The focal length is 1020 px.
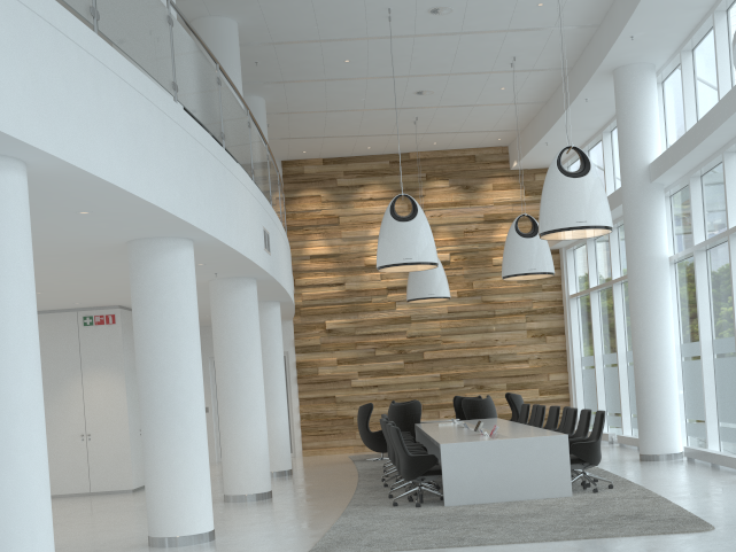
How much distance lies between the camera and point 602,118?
19214 mm

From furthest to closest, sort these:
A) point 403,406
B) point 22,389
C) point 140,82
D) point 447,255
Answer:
1. point 447,255
2. point 403,406
3. point 140,82
4. point 22,389

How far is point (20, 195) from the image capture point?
6873mm

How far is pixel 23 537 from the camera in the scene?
21.3ft

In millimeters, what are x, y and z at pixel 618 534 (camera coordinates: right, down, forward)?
(2191, 2254, 8633)

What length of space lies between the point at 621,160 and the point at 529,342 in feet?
25.2

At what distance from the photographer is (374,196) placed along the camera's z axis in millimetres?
23386

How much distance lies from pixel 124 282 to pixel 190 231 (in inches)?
166

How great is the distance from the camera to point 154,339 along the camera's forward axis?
406 inches

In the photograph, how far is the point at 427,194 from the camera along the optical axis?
76.7 feet

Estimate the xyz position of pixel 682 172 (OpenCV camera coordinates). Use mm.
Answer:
(4644, -1524, 15030)

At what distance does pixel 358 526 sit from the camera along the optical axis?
10430 mm

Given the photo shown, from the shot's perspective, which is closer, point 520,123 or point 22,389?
point 22,389

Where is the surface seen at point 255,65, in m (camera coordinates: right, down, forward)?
(-1.77, -3.32, 16.87)

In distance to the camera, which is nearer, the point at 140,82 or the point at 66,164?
the point at 66,164

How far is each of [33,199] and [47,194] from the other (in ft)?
0.67

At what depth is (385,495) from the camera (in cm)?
1326

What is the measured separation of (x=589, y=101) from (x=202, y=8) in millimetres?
7082

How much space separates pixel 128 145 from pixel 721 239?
28.3 ft

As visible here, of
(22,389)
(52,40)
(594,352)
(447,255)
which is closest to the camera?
(22,389)

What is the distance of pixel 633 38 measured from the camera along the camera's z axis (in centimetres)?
1477

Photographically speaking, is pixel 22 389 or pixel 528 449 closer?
pixel 22 389

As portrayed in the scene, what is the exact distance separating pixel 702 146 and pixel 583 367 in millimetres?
9803
